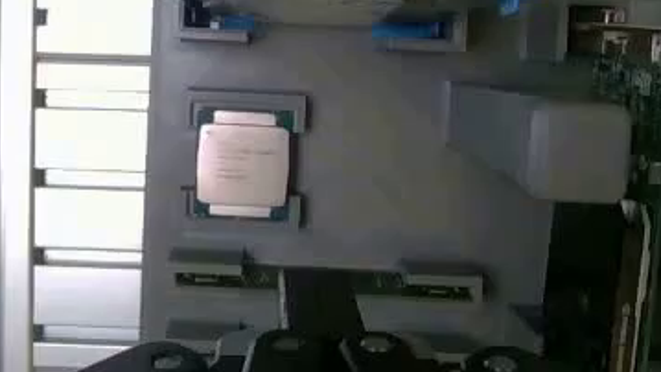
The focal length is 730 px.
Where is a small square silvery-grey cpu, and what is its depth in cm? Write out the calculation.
Pixel: (243, 162)
Edges: (197, 168), (288, 168)
Apparent span = 288 - 197 = 91 px
True span ≈ 4.2 cm
Distance from the camera = focal length · true span / apparent span = 730 · 4.2 / 91 = 33.7 cm
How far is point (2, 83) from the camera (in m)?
0.360
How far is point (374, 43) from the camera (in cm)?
34.5
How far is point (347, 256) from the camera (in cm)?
35.0
